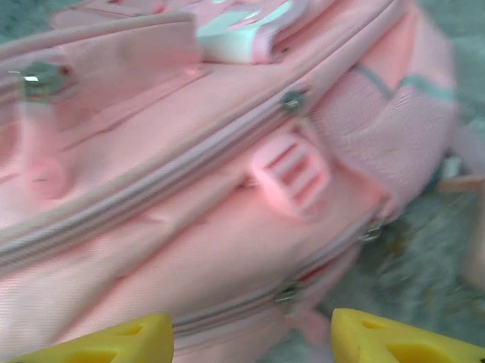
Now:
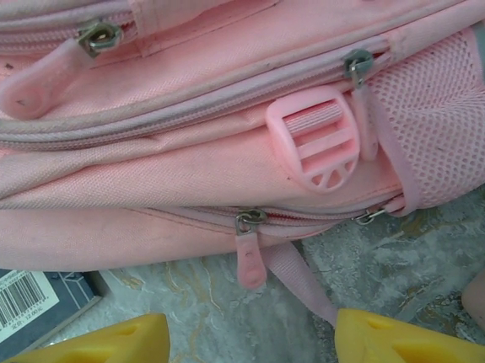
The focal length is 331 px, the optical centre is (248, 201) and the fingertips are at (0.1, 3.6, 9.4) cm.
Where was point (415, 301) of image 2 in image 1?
[434, 302]
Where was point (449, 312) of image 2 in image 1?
[465, 295]
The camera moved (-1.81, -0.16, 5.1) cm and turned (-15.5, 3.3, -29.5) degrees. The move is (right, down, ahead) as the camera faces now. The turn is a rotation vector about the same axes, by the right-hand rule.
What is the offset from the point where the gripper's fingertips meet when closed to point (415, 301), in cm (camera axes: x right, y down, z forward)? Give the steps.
Same point in image 1: (434, 302)
Lens distortion: small
Corrected for the turn = (434, 302) rotated by (15.5, -3.3, 29.5) degrees = (353, 277)
Shift in x = 353 - 415 = -62 px
Pixels from centre = 353 - 248 = 105 px
Depth = (focal length * move right - pixels from centre * move ahead) / shift = (331 * (-1.81) - 105 * 5.1) / (-62) = (-599.11 - 535.5) / (-62) = -1134.61 / (-62) = 18.3 cm
Right of the camera = (x - centre x) * depth / focal length = (415 - 248) * 18.3 / 331 = 9.2 cm
Down from the camera = (y - centre y) * depth / focal length = (301 - 201) * 18.3 / 331 = 5.5 cm
From the fingertips = (right, down, depth) - fingertips = (9.2, 5.5, 18.3) - (0.1, 3.6, 9.4) = (9.1, 1.9, 8.9) cm
Between the fingers? no
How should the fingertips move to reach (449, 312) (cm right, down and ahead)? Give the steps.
Same point in image 1: (465, 295)
Lens distortion: small
Corrected for the turn = (465, 295) rotated by (15.5, -3.3, 29.5) degrees = (380, 285)
Shift in x = 380 - 449 = -69 px
Pixels from centre = 380 - 248 = 132 px
Depth = (focal length * move right - pixels from centre * move ahead) / shift = (331 * (-1.81) - 132 * 5.1) / (-69) = (-599.11 - 673.2) / (-69) = -1272.31 / (-69) = 18.4 cm
Right of the camera ≈ 11.3 cm
Down from the camera ≈ 6.3 cm
From the fingertips = (right, down, depth) - fingertips = (11.3, 6.3, 18.4) - (0.1, 3.6, 9.4) = (11.2, 2.7, 9.0) cm
Between the fingers? no
